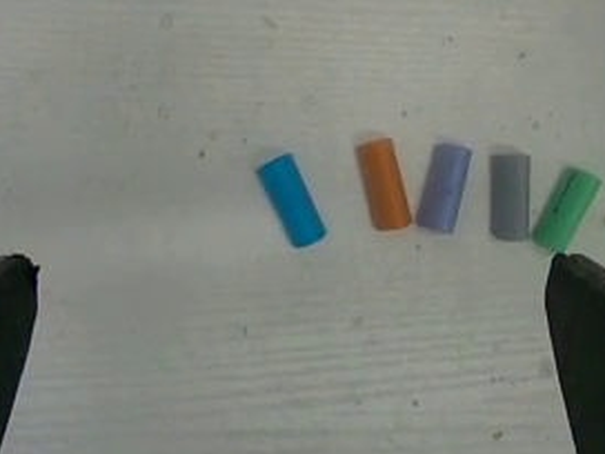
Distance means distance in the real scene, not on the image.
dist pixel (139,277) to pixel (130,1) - 0.091 metres
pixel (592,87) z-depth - 0.307 metres
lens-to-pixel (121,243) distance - 0.291 metres
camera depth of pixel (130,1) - 0.283 metres
